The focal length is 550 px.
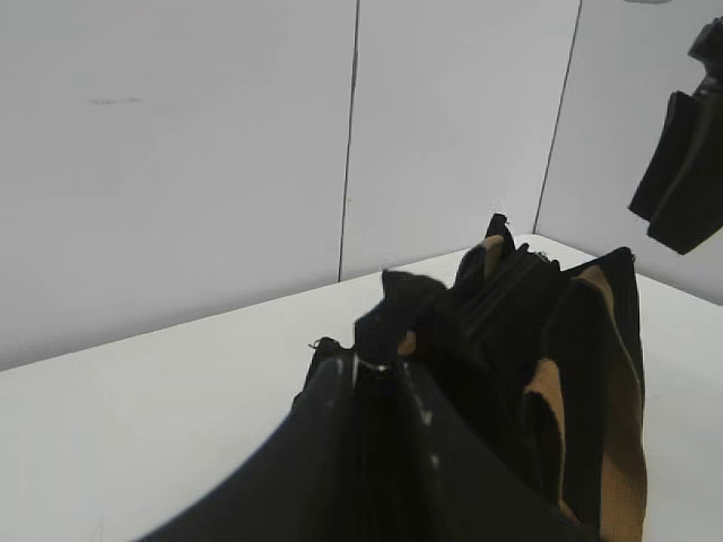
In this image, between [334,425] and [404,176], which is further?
[404,176]

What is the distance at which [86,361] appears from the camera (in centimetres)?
48.6

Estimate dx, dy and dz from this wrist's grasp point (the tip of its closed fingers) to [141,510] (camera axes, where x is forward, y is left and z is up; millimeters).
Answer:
(228, 139, -125)

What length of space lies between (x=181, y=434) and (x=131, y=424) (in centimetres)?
4.0

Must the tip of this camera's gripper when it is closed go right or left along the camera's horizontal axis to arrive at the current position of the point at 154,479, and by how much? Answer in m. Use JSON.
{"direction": "left", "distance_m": 0.140}

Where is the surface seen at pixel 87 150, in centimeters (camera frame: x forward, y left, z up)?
(46.9, 22.9, 8.5)

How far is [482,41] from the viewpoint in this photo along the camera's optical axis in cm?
72.6

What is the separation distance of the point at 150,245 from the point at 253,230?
0.358 ft

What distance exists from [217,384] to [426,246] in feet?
1.327

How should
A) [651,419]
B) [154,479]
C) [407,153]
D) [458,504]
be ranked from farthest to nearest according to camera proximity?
[407,153] → [651,419] → [154,479] → [458,504]

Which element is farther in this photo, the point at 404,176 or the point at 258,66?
the point at 404,176

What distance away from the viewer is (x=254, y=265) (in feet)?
2.014

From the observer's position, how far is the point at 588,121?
866 mm

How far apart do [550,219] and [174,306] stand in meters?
0.647

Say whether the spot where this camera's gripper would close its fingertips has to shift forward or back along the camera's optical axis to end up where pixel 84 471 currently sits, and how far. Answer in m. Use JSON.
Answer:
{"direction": "forward", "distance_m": 0.254}

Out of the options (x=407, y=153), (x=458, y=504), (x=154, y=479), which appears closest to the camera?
(x=458, y=504)

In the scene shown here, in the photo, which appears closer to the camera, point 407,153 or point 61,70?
point 61,70

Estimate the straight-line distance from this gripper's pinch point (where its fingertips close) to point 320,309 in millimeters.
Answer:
491

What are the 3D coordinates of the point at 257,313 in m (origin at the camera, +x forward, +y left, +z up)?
(0.591, 0.111, -0.065)

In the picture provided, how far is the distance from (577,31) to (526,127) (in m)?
0.164

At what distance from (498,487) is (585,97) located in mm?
896

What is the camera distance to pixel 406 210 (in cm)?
74.0

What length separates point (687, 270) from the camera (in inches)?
30.98

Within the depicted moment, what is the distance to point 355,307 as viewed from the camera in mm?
620

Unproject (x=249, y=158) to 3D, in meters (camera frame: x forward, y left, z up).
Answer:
(0.566, 0.114, 0.096)

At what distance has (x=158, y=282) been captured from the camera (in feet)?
1.800

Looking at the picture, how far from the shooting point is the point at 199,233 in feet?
1.833
